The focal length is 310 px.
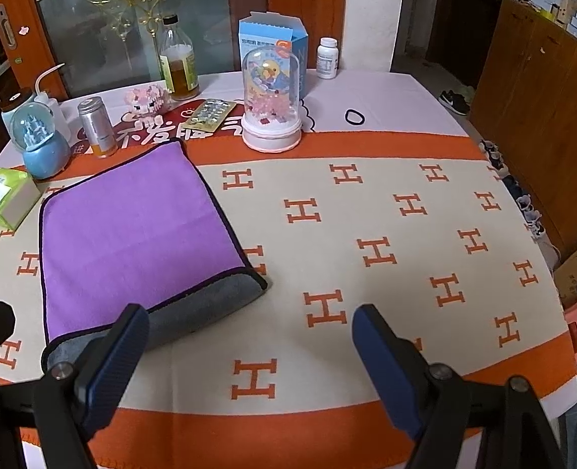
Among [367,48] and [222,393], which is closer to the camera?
[222,393]

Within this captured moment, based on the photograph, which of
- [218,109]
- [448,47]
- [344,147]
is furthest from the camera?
[448,47]

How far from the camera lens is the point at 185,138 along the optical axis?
53.2 cm

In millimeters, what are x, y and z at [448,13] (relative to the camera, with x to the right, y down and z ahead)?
(1672, -2125, 2164)

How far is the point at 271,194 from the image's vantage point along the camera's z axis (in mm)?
455

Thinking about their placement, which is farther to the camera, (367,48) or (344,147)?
(367,48)

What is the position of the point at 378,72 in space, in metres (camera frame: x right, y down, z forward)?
(0.258, -0.437, 0.742)

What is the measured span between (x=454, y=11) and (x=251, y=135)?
119.33 inches

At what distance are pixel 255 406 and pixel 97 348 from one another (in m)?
0.248

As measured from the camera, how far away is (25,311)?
1.009 ft

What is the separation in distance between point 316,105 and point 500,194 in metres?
0.421

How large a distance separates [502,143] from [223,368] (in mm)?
2212

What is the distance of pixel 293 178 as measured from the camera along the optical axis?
477 mm

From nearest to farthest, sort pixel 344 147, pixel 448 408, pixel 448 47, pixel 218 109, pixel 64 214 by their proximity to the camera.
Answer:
pixel 448 408 < pixel 64 214 < pixel 344 147 < pixel 218 109 < pixel 448 47

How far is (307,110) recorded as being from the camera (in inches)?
23.59

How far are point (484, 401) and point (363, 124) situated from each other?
0.580 metres

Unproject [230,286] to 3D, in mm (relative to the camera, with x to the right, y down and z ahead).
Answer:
(-65, 60, 343)

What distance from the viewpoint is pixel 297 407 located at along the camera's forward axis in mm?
287

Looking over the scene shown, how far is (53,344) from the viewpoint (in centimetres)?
27.1

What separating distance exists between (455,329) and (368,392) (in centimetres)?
14.1

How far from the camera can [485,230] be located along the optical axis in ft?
1.432

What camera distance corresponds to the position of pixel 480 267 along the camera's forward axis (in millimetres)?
396

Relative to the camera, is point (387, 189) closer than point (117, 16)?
Yes
